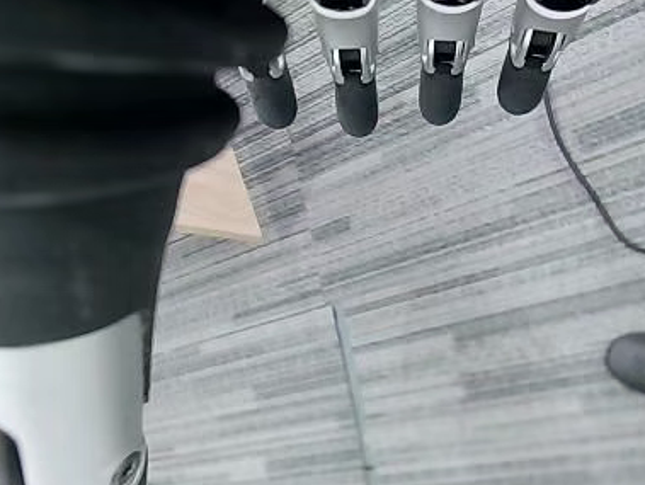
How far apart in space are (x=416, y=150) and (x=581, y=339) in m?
0.314

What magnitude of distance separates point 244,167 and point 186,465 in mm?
484

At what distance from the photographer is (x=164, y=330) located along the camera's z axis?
2.981 feet

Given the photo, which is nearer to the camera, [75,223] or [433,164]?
[75,223]

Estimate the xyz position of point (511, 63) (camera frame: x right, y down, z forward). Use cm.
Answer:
(5.5, -5.2, 15.5)

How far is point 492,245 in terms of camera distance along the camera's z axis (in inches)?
26.13

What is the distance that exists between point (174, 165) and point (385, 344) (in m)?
0.680

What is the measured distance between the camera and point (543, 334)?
62.5 cm

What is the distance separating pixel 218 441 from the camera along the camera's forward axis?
0.837 meters

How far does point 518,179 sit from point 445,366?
253mm

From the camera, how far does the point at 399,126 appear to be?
74.0 centimetres

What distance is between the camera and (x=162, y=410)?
0.896 meters

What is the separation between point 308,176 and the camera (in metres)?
0.802

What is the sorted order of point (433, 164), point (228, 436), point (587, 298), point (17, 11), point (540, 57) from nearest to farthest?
point (17, 11), point (540, 57), point (587, 298), point (433, 164), point (228, 436)

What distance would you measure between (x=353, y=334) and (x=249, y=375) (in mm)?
188

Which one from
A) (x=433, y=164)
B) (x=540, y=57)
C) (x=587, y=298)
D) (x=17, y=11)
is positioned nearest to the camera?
(x=17, y=11)

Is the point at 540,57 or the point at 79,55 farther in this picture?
the point at 540,57

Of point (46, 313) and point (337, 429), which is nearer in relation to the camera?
point (46, 313)

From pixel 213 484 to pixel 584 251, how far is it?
25.02 inches

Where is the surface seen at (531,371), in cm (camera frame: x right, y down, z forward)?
(24.9, 15.3, 62.8)

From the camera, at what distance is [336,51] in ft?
0.484

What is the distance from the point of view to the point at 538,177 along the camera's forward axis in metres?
0.646

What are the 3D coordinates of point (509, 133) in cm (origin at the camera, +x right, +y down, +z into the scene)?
(23.7, -13.8, 66.8)
